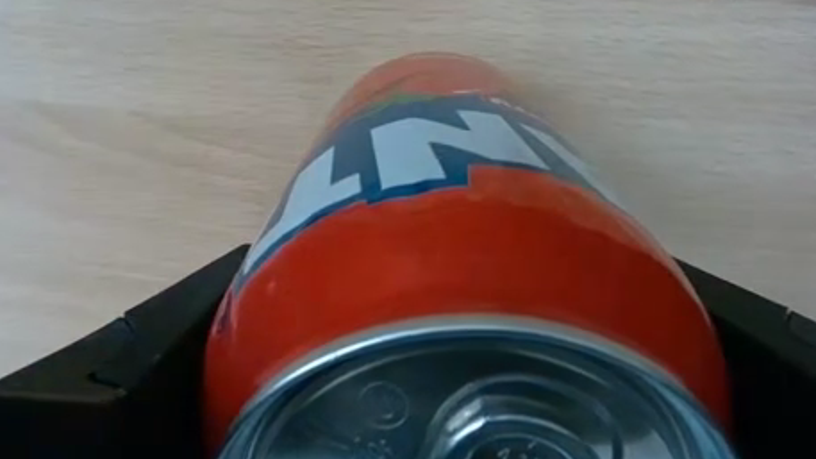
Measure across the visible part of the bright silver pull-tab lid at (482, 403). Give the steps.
Actual size ≈ 4.4 cm
Endpoints: (252, 403), (693, 403)
Size in the image = 693 - 252 = 441 px
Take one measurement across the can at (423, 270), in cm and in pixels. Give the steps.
Actual size ≈ 5.1 cm
Endpoints: (241, 270), (679, 270)
Size in the image = 679 - 241 = 438 px
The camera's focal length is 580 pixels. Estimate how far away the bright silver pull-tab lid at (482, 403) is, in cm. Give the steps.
Distance from the camera = focal length × actual size / size in the image = 580 × 4.4 / 441 = 5.8 cm
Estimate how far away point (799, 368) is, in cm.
6.1
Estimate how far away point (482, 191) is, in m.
0.06
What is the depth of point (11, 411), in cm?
4.4
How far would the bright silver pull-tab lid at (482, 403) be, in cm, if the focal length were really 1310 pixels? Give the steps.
Distance from the camera = focal length × actual size / size in the image = 1310 × 4.4 / 441 = 13.1 cm
